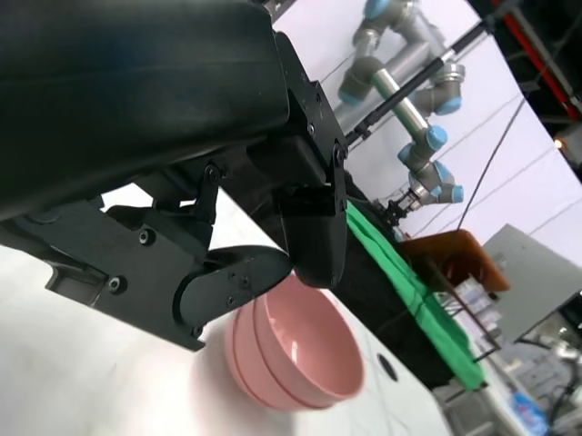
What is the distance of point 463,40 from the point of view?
2.755 ft

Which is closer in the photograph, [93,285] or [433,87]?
[93,285]

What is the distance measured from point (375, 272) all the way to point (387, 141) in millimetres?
1334

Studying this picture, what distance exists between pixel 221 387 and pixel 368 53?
1.607 metres

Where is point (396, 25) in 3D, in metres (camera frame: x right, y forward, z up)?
(0.457, 1.619, 0.872)

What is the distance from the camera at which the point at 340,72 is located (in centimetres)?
185.7

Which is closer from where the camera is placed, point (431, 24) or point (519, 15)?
point (431, 24)

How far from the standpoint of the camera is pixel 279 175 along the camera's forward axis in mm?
134

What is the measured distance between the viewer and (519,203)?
2114 millimetres

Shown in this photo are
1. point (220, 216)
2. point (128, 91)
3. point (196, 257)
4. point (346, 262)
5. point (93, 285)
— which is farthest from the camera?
point (346, 262)

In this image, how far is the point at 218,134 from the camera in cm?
7.7

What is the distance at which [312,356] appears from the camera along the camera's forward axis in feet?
1.182

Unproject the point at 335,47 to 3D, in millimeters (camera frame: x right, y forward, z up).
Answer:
(201, 1850, 880)

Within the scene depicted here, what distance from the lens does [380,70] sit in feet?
4.384

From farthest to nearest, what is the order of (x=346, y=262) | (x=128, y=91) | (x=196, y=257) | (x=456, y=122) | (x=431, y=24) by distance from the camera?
(x=456, y=122) > (x=431, y=24) > (x=346, y=262) > (x=196, y=257) > (x=128, y=91)

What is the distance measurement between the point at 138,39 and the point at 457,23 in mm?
2041

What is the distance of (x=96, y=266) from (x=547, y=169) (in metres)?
2.487

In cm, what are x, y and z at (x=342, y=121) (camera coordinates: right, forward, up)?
(23.0, 178.5, 48.1)

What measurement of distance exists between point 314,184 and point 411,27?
69.82 inches

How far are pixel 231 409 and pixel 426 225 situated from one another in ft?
6.209

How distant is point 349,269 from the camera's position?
0.937 metres

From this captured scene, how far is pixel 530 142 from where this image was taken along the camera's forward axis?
2011 mm

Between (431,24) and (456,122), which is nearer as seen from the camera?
(431,24)
